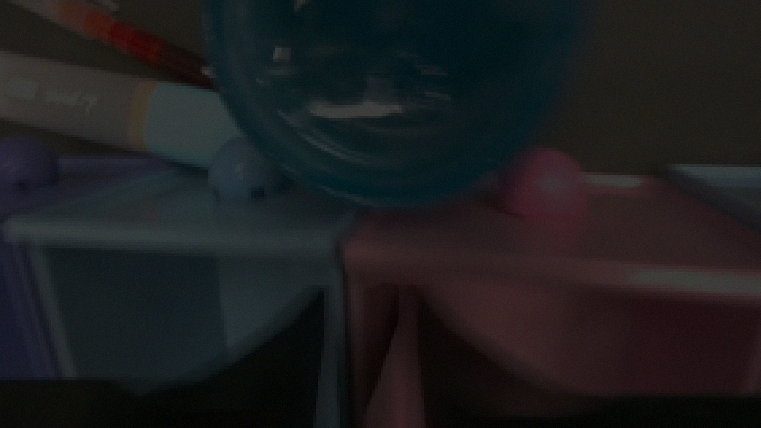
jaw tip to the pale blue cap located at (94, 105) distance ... 10.6 cm
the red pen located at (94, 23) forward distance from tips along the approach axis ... 7.0 cm
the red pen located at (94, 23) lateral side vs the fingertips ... left
